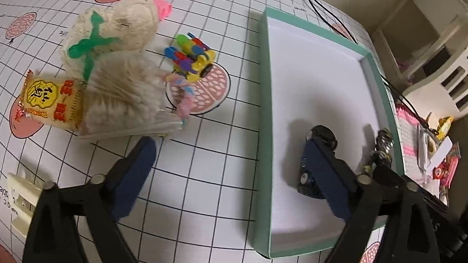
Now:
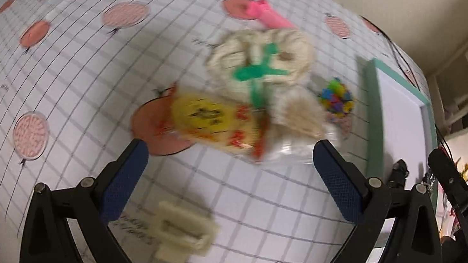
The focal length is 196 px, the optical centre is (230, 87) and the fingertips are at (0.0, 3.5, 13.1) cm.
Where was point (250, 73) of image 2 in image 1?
[80, 48]
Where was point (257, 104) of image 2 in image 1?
[86, 78]
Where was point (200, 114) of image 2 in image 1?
[37, 93]
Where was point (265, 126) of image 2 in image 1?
[82, 96]
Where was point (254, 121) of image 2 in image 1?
[75, 93]
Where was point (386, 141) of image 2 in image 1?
[286, 103]
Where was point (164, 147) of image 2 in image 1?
[25, 130]
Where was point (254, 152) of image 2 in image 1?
[77, 125]
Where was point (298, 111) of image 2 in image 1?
[110, 75]
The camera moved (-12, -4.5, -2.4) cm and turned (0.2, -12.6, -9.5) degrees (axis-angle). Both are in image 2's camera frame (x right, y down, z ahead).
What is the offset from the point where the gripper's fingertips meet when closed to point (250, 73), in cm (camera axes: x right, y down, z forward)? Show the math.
Match in image 1: (80, 48)
Lens distortion: too large to triangulate
Depth by eye ≈ 20.3 cm
Right of the camera = (x - centre x) × depth / focal length = (250 - 230) × 20.3 / 196 = 2.1 cm
Down from the camera = (y - centre y) × depth / focal length = (73 - 87) × 20.3 / 196 = -1.4 cm
From the fingertips = (right, down, depth) - fingertips = (2.1, -1.4, 20.3) - (0.0, 3.5, 13.1) = (2.1, -4.9, 7.2) cm
Between the fingers? no
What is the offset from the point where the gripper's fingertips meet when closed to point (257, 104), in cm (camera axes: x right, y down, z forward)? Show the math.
Match in image 1: (86, 78)
Lens distortion: too large to triangulate
Depth by eye ≈ 18.9 cm
Right of the camera = (x - centre x) × depth / focal length = (257 - 230) × 18.9 / 196 = 2.6 cm
Down from the camera = (y - centre y) × depth / focal length = (104 - 87) × 18.9 / 196 = 1.6 cm
From the fingertips = (right, down, depth) - fingertips = (2.6, 1.6, 18.9) - (0.0, 3.5, 13.1) = (2.6, -1.9, 5.8) cm
Between the fingers? no
